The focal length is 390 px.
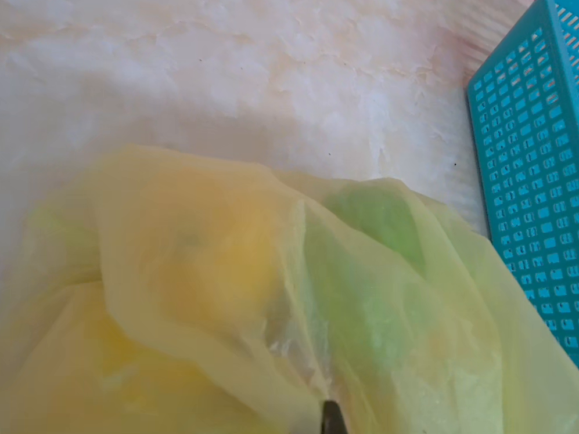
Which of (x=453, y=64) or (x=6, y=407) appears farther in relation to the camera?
(x=453, y=64)

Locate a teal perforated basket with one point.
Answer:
[529, 194]

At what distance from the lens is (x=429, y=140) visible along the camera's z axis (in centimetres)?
32.9

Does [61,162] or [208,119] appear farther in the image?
[208,119]

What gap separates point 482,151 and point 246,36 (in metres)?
0.227

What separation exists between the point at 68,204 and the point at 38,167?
22mm

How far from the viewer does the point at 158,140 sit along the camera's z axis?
22.4cm

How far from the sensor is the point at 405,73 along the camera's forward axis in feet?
1.105

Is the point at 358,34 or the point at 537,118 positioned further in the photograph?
the point at 358,34

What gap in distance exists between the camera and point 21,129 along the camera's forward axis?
19.6cm

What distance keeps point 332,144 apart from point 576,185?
0.168 metres

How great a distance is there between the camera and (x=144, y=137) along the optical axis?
0.726 ft

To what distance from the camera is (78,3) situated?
22.2 cm

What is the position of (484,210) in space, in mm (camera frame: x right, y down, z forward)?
(177, -6, 341)

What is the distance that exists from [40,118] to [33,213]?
4.6 centimetres

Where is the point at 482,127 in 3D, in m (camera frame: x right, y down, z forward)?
(0.178, -0.078, 0.343)

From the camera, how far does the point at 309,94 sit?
0.921ft

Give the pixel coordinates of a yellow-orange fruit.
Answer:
(226, 261)

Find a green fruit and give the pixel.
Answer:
(372, 223)

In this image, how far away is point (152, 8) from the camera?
24.1cm
